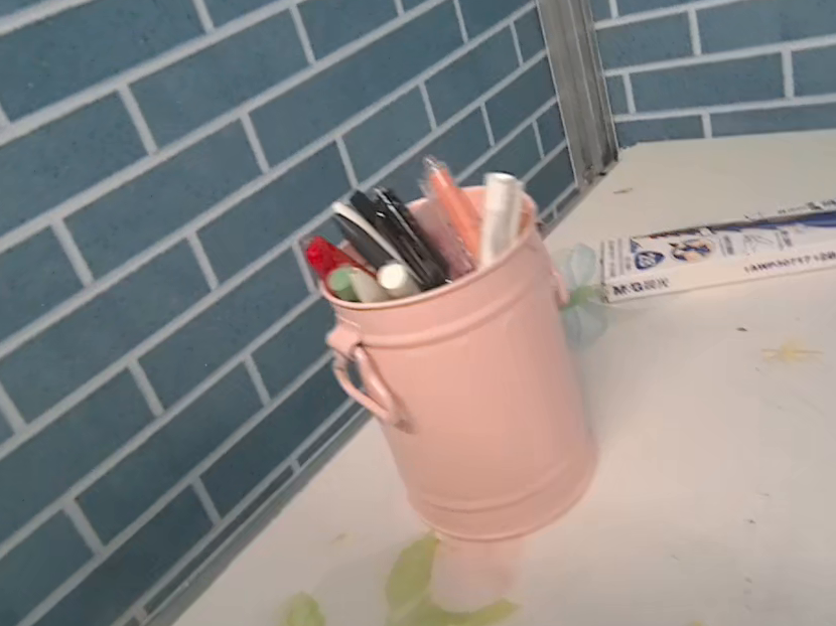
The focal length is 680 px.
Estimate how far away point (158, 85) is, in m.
0.369
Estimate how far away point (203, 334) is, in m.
0.396
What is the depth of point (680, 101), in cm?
54.7
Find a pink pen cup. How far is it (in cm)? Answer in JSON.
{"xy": [463, 362], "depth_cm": 25.1}
